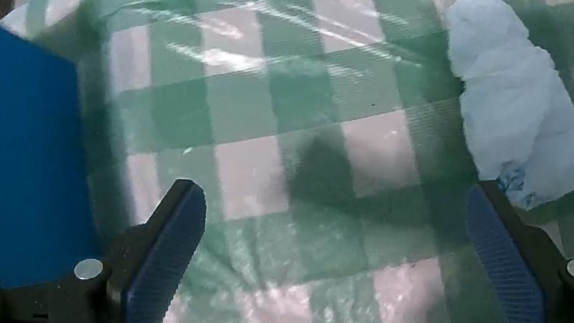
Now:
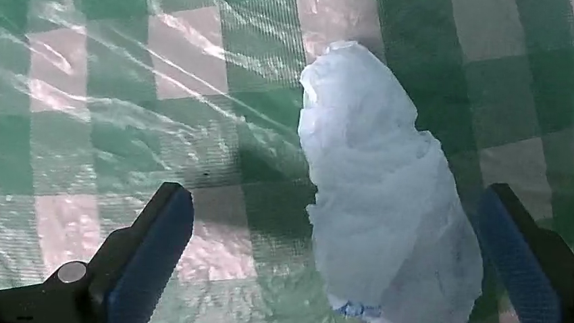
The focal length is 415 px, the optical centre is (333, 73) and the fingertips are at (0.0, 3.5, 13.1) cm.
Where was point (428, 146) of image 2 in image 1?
[542, 51]
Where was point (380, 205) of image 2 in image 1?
[521, 81]
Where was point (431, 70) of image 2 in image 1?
[525, 13]
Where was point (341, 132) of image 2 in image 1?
[485, 41]
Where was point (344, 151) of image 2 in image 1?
[488, 53]
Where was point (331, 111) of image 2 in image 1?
[474, 28]
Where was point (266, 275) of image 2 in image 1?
[426, 173]
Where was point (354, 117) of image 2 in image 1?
[492, 30]
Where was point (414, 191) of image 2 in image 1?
[540, 73]
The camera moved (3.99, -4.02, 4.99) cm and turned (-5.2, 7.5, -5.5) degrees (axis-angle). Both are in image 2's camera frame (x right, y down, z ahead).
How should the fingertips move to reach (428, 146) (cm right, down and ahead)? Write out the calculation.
Match in image 1: (542, 51)
Lens distortion: large, but it mostly cancels out here
Corrected for the turn = (542, 51) rotated by (5.2, -7.5, 5.5) degrees = (482, 32)
Parallax in y = 32 − 146 = -114 px
Pixels from centre = 32 − 73 = -41 px
Depth = (focal length × move down − pixels from centre × move ahead) ÷ parallax = (415 × (-4.02) − (-41) × 4.99) ÷ (-114) = (-1668.3 − (-204.59)) ÷ (-114) = -1463.71 ÷ (-114) = 12.8 cm
Right of the camera = (x − centre x) × depth ÷ focal length = (428 − 333) × 12.8 ÷ 415 = 2.9 cm
Down from the camera = (y − centre y) × depth ÷ focal length = (146 − 73) × 12.8 ÷ 415 = 2.3 cm
From the fingertips = (right, down, depth) − fingertips = (2.9, 2.3, 12.8) − (0.0, 3.5, 13.1) = (2.9, -1.2, -0.3) cm
Would the fingertips close on that exact spot? maybe
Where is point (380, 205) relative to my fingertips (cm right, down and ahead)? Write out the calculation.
Match in image 1: (521, 81)
Lens distortion: large, but it mostly cancels out here
Corrected for the turn = (521, 81) rotated by (5.2, -7.5, 5.5) degrees = (459, 58)
Parallax in y = 58 − 205 = -147 px
Pixels from centre = 58 − 73 = -15 px
Depth = (focal length × move down − pixels from centre × move ahead) ÷ parallax = (415 × (-4.02) − (-15) × 4.99) ÷ (-147) = (-1668.3 − (-74.85)) ÷ (-147) = -1593.45 ÷ (-147) = 10.8 cm
Right of the camera = (x − centre x) × depth ÷ focal length = (380 − 333) × 10.8 ÷ 415 = 1.2 cm
Down from the camera = (y − centre y) × depth ÷ focal length = (205 − 73) × 10.8 ÷ 415 = 3.4 cm
From the fingertips = (right, down, depth) − fingertips = (1.2, 3.4, 10.8) − (0.0, 3.5, 13.1) = (1.2, -0.1, -2.3) cm
Would the fingertips close on that exact spot? yes
